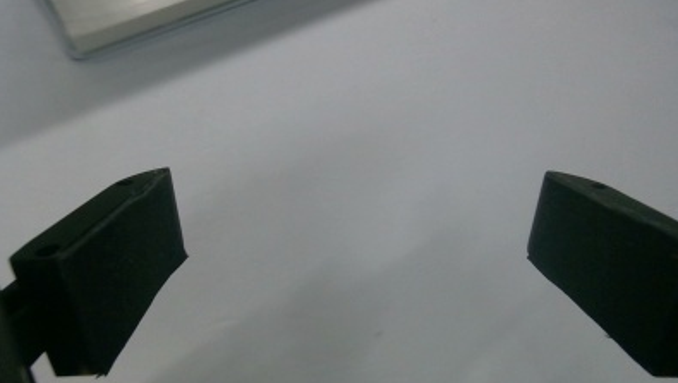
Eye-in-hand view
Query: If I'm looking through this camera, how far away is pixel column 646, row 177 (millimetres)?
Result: roughly 164 millimeters
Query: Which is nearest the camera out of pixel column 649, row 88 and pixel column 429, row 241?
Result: pixel column 429, row 241
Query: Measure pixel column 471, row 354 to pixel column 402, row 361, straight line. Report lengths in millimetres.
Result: roughly 23 millimeters
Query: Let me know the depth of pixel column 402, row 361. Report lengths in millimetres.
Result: roughly 122 millimeters
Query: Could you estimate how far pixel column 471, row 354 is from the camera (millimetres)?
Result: roughly 123 millimeters
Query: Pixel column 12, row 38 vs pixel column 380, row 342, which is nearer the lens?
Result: pixel column 380, row 342
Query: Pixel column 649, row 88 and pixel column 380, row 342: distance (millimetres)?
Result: roughly 194 millimeters
